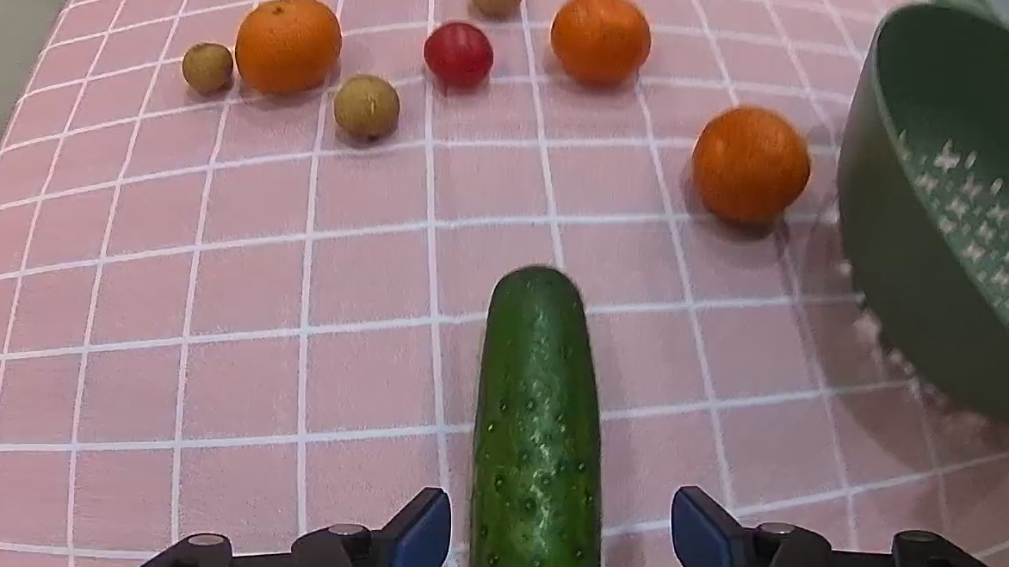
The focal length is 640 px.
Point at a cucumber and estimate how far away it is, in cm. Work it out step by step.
Pixel: (535, 490)
Edge pixels: (473, 472), (599, 472)
Span in pixels = 599 - 473 = 126 px
Physical span: about 3.1 cm
Depth = focal length * physical span / span in pixels = 640 * 3.1 / 126 = 15.7 cm
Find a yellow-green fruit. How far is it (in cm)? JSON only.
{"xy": [367, 102], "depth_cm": 22.5}
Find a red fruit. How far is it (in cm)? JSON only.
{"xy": [458, 52], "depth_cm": 24.1}
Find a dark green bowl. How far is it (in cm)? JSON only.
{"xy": [950, 249], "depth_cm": 16.0}
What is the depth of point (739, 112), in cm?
22.7
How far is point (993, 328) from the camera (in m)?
0.159
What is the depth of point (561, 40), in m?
0.248
